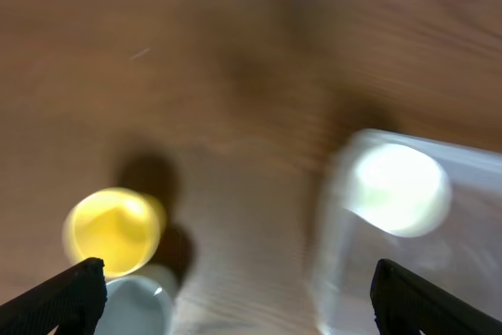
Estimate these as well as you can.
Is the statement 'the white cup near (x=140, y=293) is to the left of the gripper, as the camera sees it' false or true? True
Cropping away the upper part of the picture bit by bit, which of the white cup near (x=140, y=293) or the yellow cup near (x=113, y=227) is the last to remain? The white cup
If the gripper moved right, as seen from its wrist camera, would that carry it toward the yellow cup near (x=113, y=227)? No
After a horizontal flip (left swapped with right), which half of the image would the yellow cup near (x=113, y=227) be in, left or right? Right
